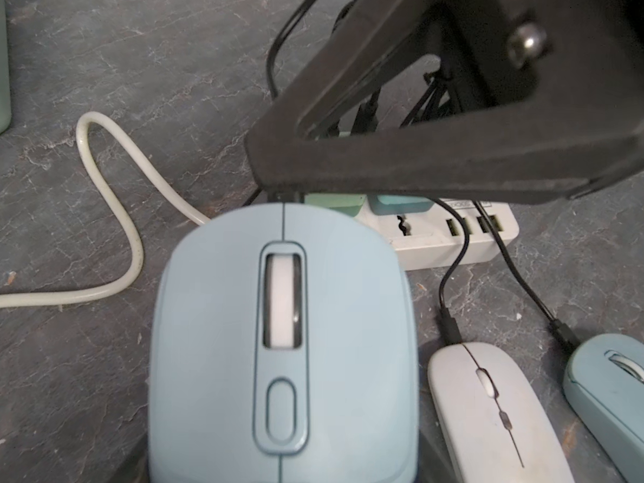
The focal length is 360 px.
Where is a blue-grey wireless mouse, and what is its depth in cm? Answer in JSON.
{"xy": [284, 408], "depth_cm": 6.6}
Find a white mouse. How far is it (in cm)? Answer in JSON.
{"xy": [501, 439], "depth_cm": 18.2}
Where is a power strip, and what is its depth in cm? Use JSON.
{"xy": [425, 236], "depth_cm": 22.9}
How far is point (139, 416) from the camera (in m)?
0.197
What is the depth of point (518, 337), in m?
0.234
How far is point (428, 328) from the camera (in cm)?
23.3
